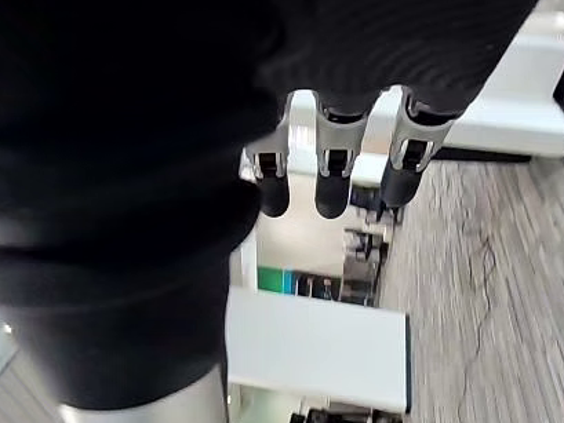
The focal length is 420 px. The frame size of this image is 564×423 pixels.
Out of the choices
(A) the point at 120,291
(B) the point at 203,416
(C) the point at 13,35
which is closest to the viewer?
(C) the point at 13,35

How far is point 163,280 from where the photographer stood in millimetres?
75

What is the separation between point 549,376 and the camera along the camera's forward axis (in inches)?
55.64

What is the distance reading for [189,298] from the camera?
85 mm

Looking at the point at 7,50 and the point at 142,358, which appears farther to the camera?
the point at 142,358

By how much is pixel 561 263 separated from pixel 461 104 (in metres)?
1.72

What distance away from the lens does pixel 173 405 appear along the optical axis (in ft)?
0.47

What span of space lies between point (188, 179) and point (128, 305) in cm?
3.2

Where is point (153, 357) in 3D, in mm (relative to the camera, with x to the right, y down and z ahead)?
(-29, 33, 93)

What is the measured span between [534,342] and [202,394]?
6.004 ft

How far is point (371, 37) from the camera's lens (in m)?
0.07

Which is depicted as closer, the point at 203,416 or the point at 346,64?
the point at 346,64

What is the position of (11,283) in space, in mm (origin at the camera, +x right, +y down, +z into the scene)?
(-41, 11, 65)

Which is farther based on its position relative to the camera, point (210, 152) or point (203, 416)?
point (203, 416)

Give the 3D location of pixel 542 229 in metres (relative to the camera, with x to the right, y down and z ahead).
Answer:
(1.091, 0.075, 1.680)

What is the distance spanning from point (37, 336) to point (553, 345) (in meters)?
1.76

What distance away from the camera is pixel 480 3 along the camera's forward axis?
6.3cm

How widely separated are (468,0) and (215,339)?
0.09 m

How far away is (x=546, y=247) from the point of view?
63.29 inches

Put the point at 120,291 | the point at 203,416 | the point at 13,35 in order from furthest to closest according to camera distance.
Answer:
the point at 203,416 > the point at 120,291 > the point at 13,35

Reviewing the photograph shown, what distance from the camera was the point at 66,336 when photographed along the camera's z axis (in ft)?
0.26

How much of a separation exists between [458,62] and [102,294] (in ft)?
0.23

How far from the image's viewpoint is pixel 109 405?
10.0cm
